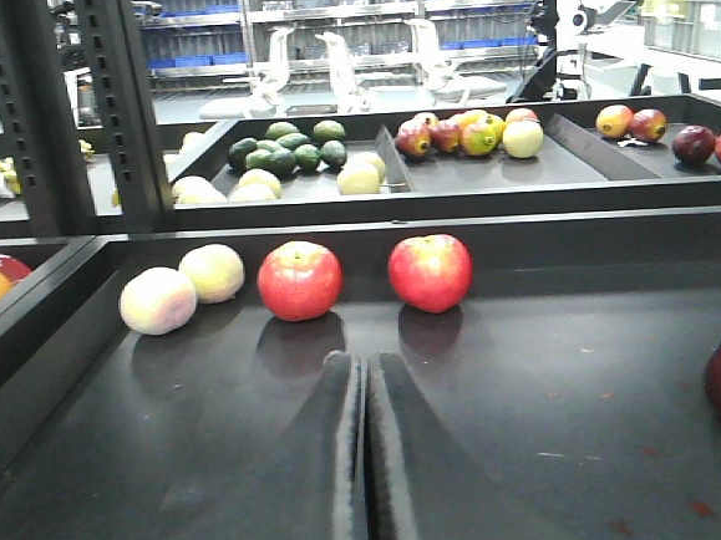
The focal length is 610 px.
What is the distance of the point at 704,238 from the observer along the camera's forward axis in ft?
2.631

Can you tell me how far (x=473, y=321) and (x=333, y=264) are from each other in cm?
17.5

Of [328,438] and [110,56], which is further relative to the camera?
[110,56]

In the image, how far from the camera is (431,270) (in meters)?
0.692

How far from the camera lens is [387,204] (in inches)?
35.69

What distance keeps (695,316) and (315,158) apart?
0.826 m

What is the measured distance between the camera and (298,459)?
0.261 feet

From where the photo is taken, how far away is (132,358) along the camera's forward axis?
0.681 m

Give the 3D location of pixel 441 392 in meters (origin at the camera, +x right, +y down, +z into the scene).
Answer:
(0.076, 0.116, 0.586)

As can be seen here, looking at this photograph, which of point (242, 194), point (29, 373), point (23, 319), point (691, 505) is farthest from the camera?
point (242, 194)

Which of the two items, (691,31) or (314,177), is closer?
(314,177)

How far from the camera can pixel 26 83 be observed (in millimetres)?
796

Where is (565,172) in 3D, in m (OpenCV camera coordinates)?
(0.403, -0.192, 1.204)

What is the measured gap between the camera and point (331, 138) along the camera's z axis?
1.488 m

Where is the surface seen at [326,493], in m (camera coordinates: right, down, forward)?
(-0.004, 0.026, 0.072)

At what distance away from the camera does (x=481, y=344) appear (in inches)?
26.06

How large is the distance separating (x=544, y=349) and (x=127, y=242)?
0.550 m

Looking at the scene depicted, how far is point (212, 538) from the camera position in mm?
61

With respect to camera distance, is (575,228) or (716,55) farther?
(716,55)

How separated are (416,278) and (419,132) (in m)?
0.714

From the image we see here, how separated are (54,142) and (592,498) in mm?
777

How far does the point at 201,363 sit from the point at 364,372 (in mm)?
587

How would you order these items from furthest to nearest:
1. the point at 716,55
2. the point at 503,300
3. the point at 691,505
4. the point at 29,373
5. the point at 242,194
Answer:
the point at 716,55 → the point at 242,194 → the point at 503,300 → the point at 29,373 → the point at 691,505
